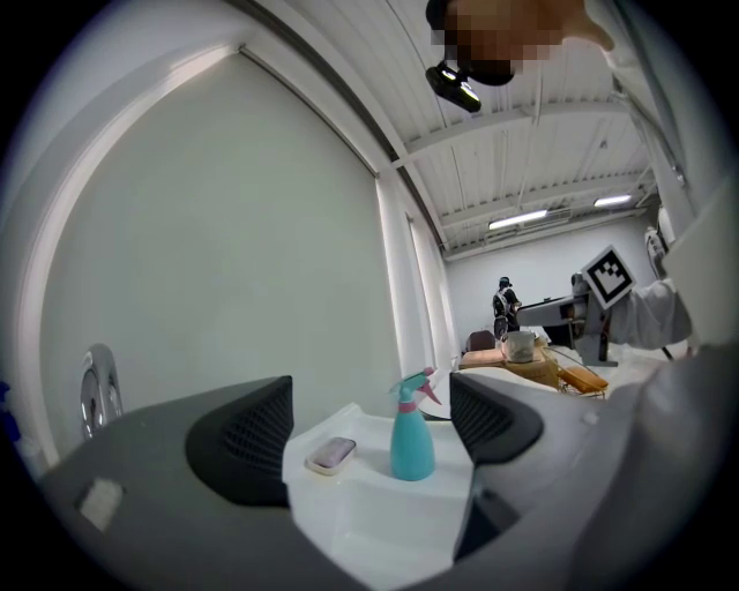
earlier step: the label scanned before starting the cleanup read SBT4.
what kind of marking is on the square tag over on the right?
a black and white blocky pattern

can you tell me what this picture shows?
a wide fisheye view past two dark gripper fingers toward a white sink-like surface with a teal and pink spray bottle and a small bar-like item on a dish, with a bright room and some robotic equipment behind it.

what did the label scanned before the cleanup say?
the label said SBT4.

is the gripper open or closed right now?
it's open

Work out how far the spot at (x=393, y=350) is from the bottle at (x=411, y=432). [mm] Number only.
883

